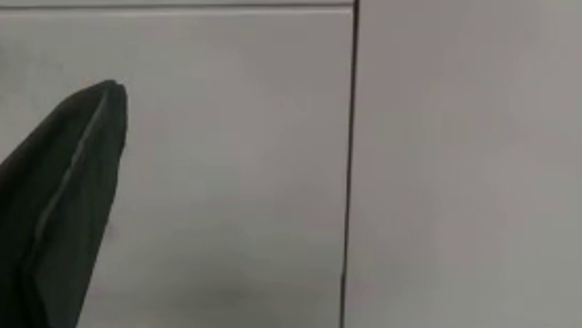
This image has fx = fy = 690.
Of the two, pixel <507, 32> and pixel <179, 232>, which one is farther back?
Pixel <179, 232> lies farther out.

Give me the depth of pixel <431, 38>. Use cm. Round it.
Somewhere near 33 centimeters.

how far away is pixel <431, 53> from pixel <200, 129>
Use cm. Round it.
It comes to 13 centimeters.

